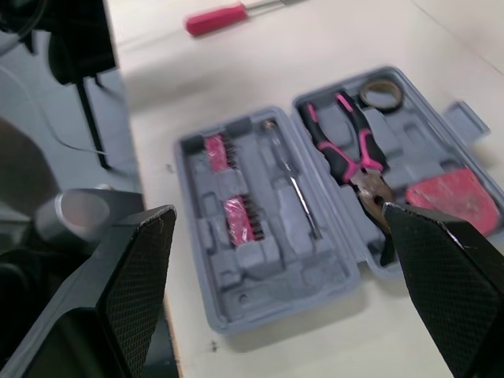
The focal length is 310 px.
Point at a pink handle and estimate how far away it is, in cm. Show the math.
Location: (200, 24)
Edges: (186, 27), (245, 12)
Apparent size = √((245 - 186)² + (27 - 12)²) = 61 px
Actual size ≈ 8.7 cm
Depth = focal length × actual size / apparent size = 310 × 8.7 / 61 = 44.2 cm
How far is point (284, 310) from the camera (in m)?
0.226
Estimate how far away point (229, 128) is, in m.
0.319
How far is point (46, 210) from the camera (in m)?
0.361
